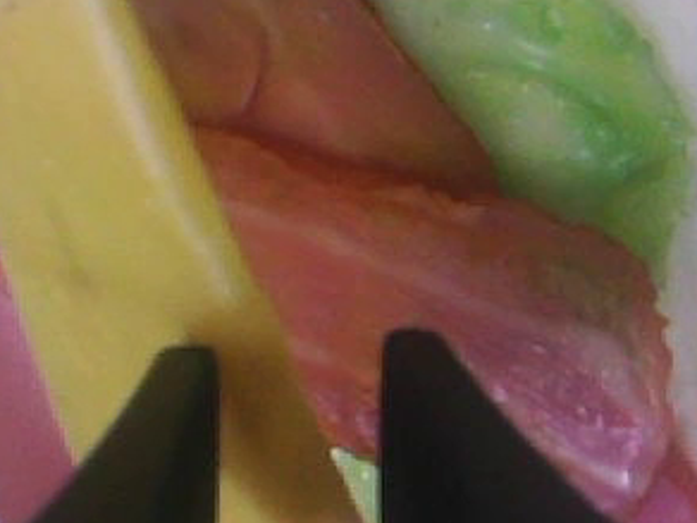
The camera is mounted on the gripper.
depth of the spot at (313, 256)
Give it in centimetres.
17 centimetres.
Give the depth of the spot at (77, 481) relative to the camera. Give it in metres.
0.09 metres.
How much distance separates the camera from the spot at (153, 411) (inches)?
4 inches.
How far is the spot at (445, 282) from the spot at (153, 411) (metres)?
0.07 metres.
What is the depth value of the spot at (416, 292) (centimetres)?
16 centimetres.
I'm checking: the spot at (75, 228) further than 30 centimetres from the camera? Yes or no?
No.
